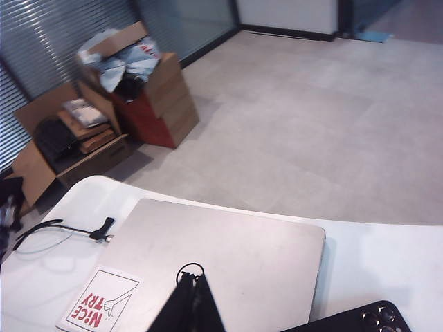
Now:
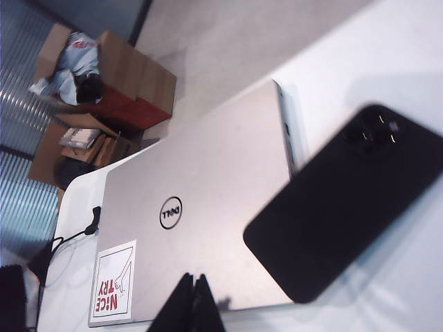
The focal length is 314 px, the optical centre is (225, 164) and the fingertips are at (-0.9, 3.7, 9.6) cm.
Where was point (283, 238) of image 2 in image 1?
out of view
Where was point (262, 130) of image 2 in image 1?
[300, 263]
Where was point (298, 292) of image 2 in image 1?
out of view
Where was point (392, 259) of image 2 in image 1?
out of view
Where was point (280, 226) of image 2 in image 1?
out of view
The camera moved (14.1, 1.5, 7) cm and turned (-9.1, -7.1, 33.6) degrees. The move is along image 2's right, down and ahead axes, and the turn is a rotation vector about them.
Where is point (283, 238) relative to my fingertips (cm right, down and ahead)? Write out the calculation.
In image 1: out of view, so can't triangulate
Depth by eye ≈ 25.7 cm
Right of the camera = (x − centre x) × depth / focal length = (283 − 225) × 25.7 / 314 = 4.7 cm
Down from the camera = (y − centre y) × depth / focal length = (238 − 164) × 25.7 / 314 = 6.1 cm
Offset = (right, down, depth) − fingertips = (4.7, 6.1, 25.7) − (-0.9, 3.7, 9.6) = (5.6, 2.4, 16.1) cm
Between the fingers? no
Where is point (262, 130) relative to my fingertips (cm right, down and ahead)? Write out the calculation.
In image 1: (300, 263)
Lens distortion: small
Corrected for the turn = (300, 263) rotated by (9.1, 7.1, -33.6) degrees = (368, 147)
Disparity in x = 368 − 262 = 106 px
Pixels from centre = 368 − 225 = 143 px
Depth = (focal length × move right − pixels from centre × move ahead) / disparity = (314 × 14.1 − 143 × 7) / 106 = (4427.4 − 1001) / 106 = 3426.4 / 106 = 32.3 cm
Right of the camera = (x − centre x) × depth / focal length = (262 − 225) × 32.3 / 314 = 3.8 cm
Down from the camera = (y − centre y) × depth / focal length = (130 − 164) × 32.3 / 314 = -3.5 cm
Offset = (right, down, depth) − fingertips = (3.8, -3.5, 32.3) − (-0.9, 3.7, 9.6) = (4.7, -7.2, 22.7) cm
Between the fingers? no
